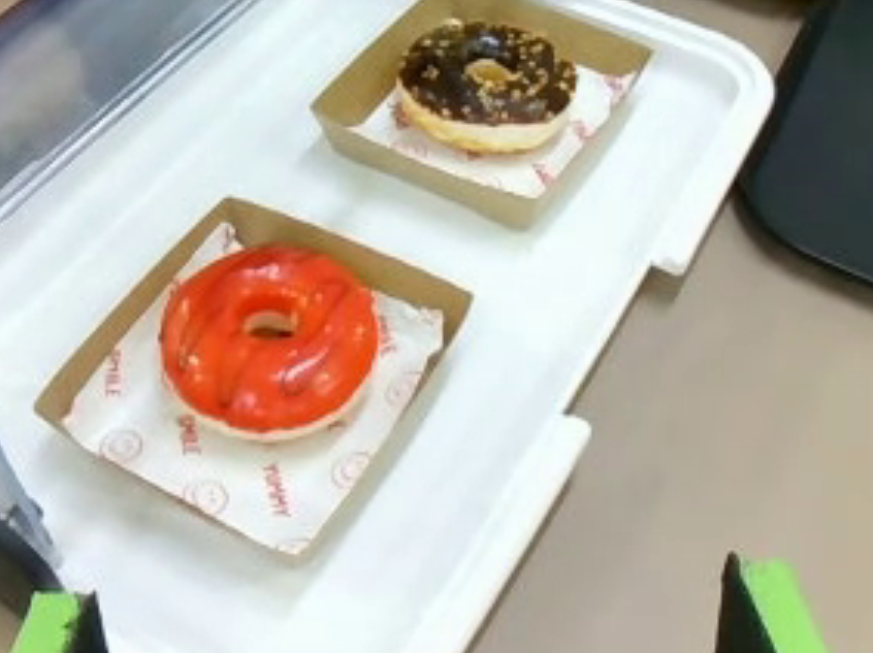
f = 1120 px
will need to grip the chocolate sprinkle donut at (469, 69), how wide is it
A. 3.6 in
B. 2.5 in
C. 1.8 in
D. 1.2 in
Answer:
A. 3.6 in
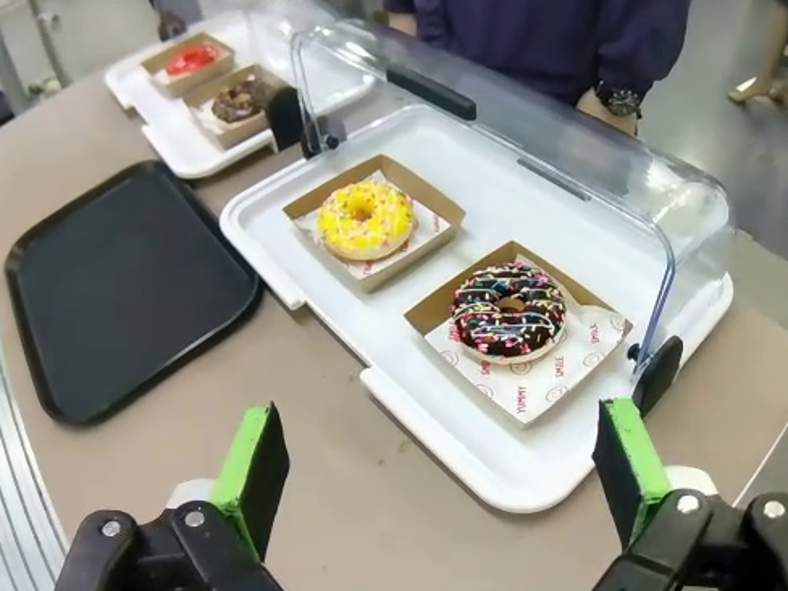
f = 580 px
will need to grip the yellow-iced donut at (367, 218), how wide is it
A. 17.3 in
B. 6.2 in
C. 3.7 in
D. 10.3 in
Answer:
C. 3.7 in
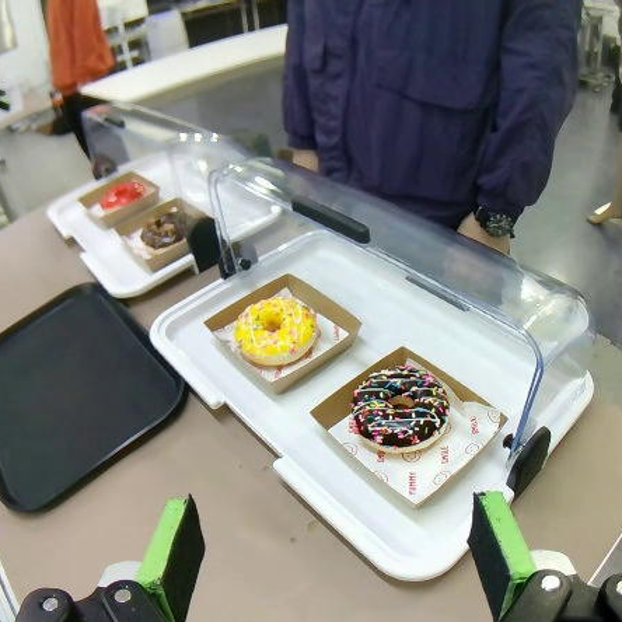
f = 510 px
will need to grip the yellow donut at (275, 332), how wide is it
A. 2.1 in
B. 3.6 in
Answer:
B. 3.6 in
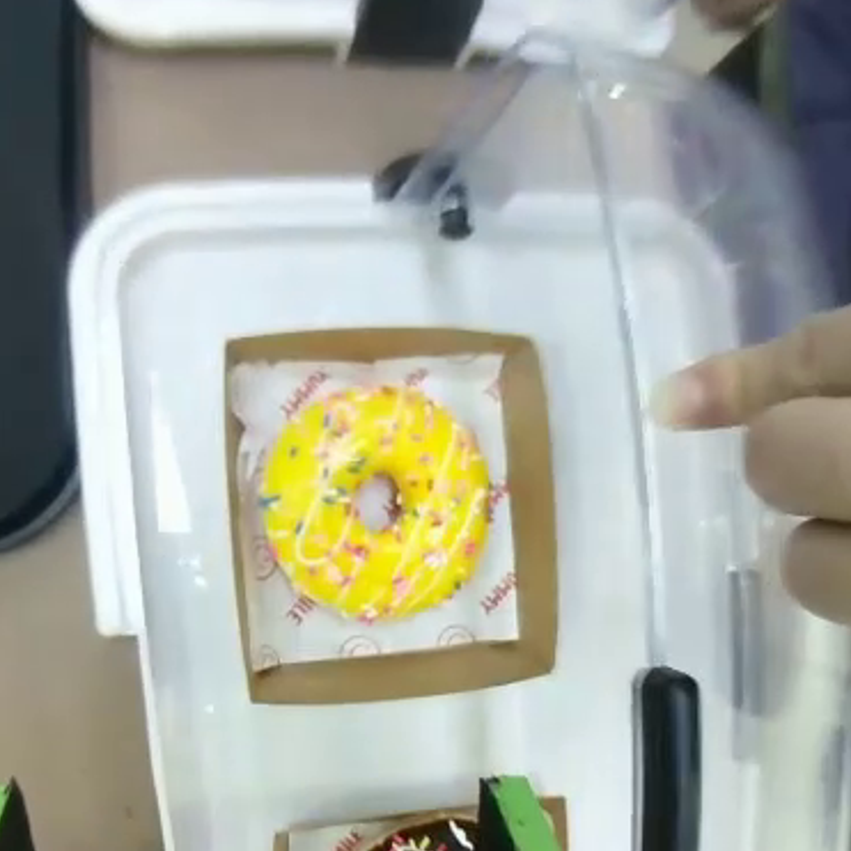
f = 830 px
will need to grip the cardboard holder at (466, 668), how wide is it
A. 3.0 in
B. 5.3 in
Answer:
B. 5.3 in
